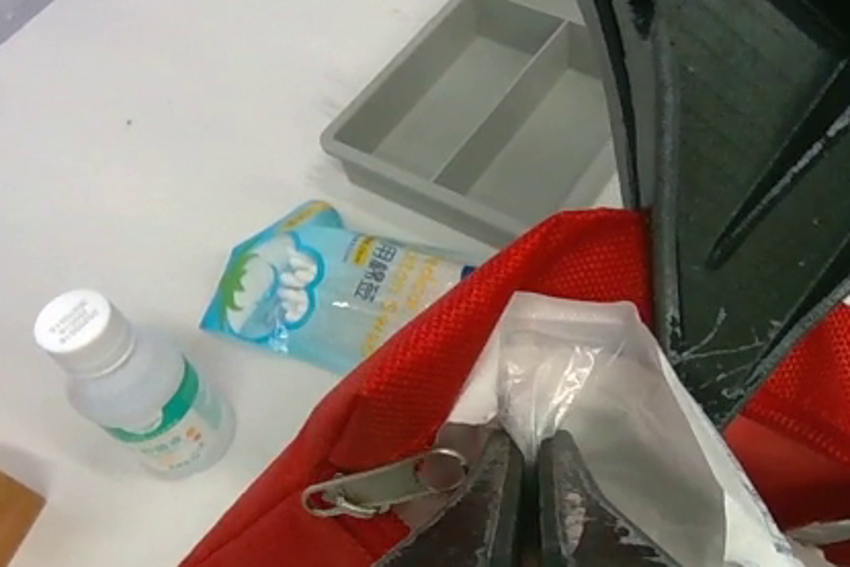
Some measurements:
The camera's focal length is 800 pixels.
(1) What gripper opening do I need for the white bottle, in mm?
Solution: ~42mm.
(2) How far does the white bottle lie from the point of view of this shot, in mm?
Solution: ~310mm.
